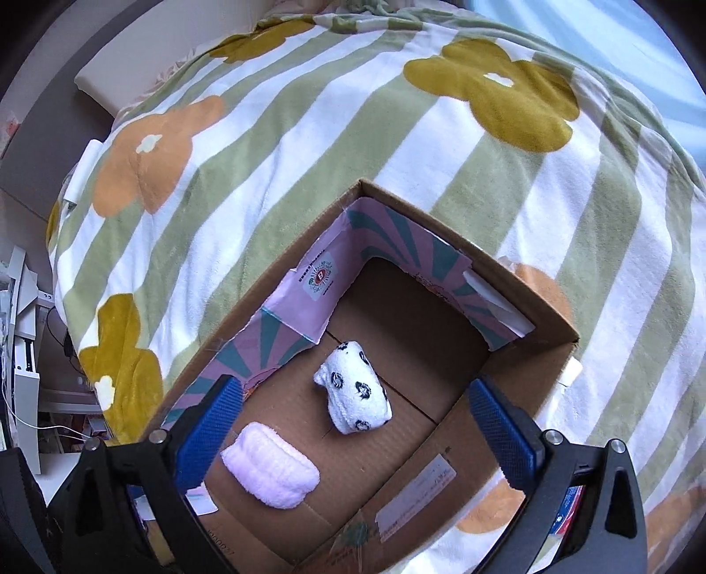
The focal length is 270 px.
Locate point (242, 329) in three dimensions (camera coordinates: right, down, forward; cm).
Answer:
(-6.7, 1.7, 15.2)

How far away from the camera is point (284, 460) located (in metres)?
0.18

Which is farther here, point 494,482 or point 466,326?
point 466,326

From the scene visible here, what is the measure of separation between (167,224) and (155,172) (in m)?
0.09

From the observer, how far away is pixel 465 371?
20.4 cm

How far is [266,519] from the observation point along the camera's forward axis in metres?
0.19

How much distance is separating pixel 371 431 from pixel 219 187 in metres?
0.31

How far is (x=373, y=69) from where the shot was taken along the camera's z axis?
0.28 meters

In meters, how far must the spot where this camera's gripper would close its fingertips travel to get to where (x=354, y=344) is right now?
0.08

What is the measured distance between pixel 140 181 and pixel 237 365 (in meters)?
0.34

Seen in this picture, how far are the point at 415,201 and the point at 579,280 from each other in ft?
0.61

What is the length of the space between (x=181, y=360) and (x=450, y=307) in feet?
0.95

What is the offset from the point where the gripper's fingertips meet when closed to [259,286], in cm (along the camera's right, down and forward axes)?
(-5.5, -4.5, 2.0)

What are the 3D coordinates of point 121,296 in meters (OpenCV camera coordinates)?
(-0.343, -0.006, 0.288)

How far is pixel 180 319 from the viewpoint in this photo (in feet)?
0.89

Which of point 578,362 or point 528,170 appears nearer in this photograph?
point 578,362

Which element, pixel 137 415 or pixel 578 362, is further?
pixel 137 415

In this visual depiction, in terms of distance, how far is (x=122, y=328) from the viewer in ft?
0.91

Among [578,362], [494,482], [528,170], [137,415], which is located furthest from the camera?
[137,415]

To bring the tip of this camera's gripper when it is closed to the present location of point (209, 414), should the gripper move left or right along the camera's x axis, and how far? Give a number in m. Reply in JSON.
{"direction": "left", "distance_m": 0.052}

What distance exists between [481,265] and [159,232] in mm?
370

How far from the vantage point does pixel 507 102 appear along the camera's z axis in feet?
0.72

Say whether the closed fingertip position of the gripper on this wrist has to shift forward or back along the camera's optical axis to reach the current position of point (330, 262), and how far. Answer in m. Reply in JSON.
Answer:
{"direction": "forward", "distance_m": 0.056}

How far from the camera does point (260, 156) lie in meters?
0.29

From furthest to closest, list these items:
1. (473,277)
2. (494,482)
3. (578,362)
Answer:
(578,362) → (473,277) → (494,482)

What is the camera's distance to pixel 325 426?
216 millimetres

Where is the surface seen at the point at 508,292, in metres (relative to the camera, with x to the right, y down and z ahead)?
(0.089, -0.005, 0.135)
